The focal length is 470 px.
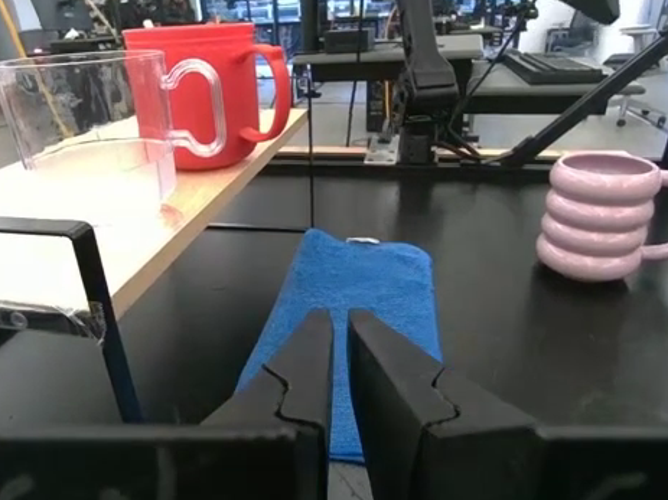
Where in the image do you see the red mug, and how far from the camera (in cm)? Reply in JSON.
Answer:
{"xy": [192, 87], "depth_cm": 22.0}

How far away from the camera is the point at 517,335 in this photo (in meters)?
0.389

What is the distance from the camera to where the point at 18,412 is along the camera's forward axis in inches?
12.43

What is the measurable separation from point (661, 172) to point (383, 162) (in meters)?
0.410

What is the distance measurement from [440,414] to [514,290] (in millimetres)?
418

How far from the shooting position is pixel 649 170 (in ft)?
1.409

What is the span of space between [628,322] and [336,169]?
48.8cm

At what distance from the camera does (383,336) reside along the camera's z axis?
9.0 centimetres

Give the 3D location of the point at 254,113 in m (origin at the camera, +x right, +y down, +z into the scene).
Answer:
(-0.056, -0.096, 0.324)

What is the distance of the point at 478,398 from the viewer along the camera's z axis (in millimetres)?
66

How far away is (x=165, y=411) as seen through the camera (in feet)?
1.043

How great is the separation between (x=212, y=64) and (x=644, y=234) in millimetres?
395

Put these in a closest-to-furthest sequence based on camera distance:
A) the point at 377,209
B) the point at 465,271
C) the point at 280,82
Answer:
the point at 280,82 < the point at 465,271 < the point at 377,209

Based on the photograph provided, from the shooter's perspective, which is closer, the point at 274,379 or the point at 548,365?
the point at 274,379

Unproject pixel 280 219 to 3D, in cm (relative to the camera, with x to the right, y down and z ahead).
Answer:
(-7.1, -3.9, 60.7)

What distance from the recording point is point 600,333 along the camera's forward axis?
390 millimetres

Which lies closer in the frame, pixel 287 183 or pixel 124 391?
pixel 124 391

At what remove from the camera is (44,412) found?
1.035 ft

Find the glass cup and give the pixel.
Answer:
(85, 110)
